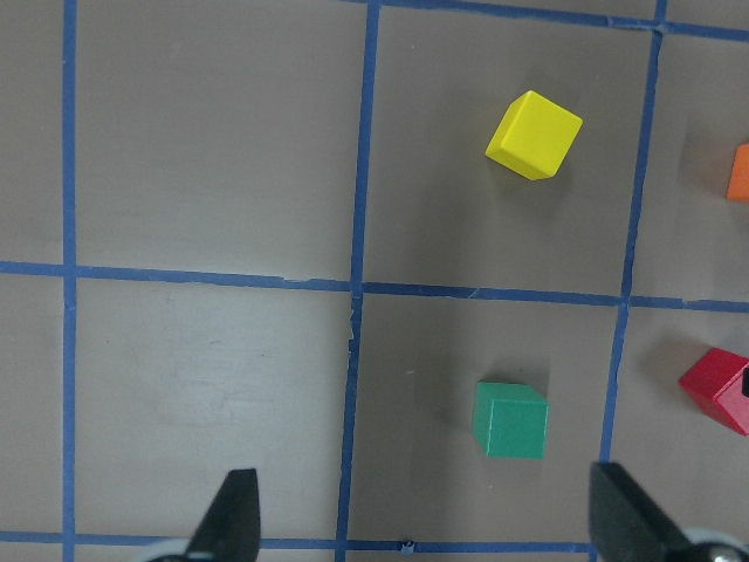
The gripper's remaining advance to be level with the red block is 302 millimeters.
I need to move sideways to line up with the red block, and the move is 275 millimeters to the right.
